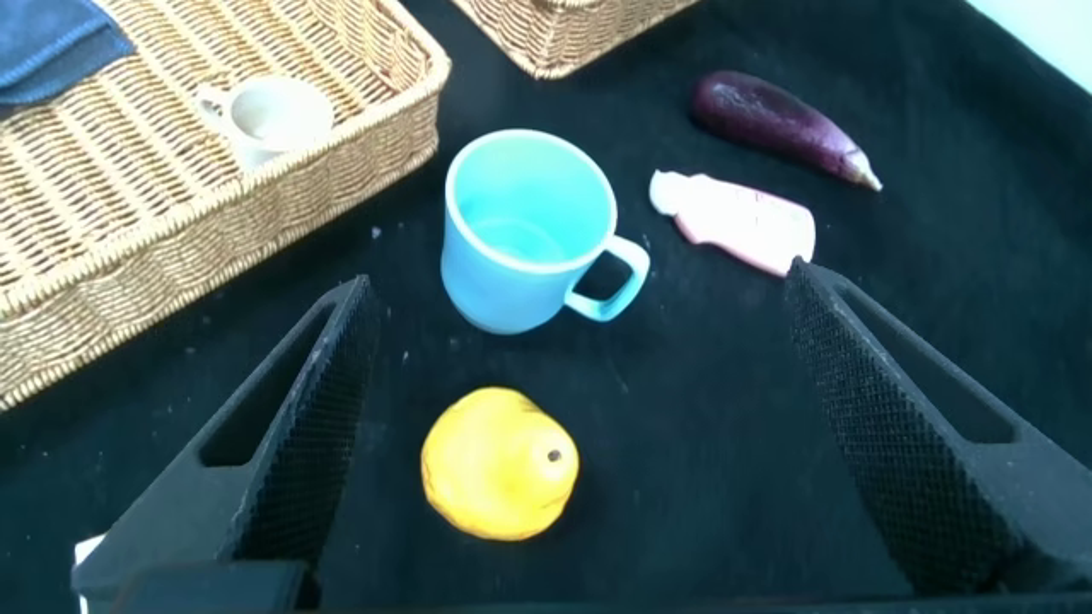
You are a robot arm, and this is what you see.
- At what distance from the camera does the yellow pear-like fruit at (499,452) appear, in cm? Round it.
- About 23 cm.
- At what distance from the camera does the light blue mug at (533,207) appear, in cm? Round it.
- About 31 cm.
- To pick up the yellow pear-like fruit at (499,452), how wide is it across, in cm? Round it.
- 7 cm, roughly.
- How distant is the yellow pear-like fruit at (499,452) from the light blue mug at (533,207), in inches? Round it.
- Estimated: 6 in.
